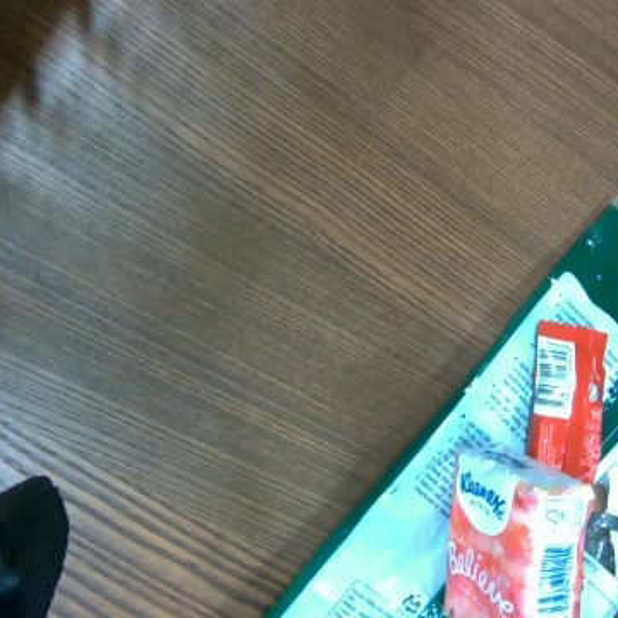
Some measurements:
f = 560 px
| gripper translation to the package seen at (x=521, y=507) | Right: 5.6 centimeters, down: 7.0 centimeters, forward: 6.9 centimeters |
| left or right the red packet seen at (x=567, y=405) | Right |
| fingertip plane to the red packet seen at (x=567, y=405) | 11.7 centimeters |
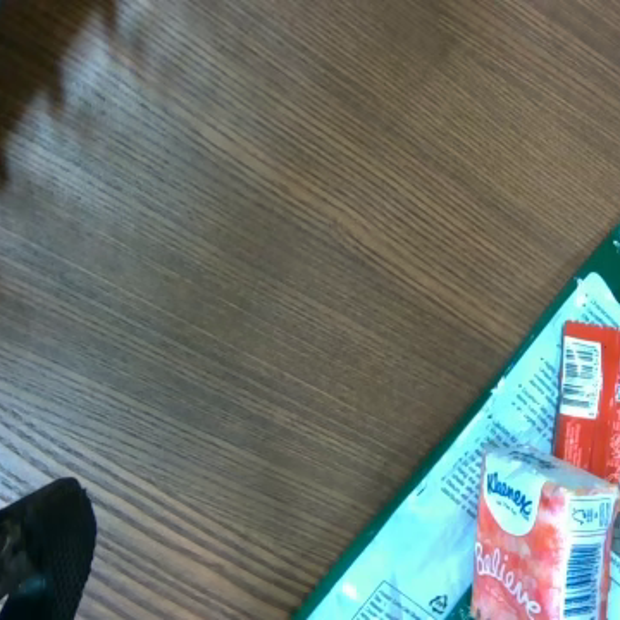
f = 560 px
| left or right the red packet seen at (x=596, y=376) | Right |
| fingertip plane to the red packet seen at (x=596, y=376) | 12.7 centimeters |
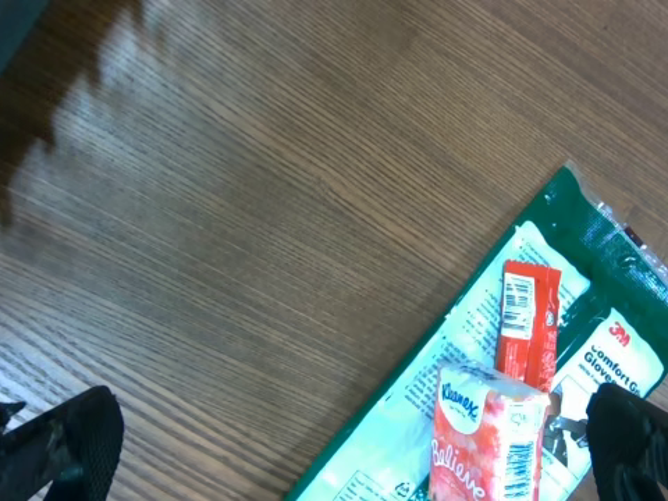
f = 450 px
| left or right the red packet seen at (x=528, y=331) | Right |
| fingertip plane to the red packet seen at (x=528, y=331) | 11.6 centimeters |
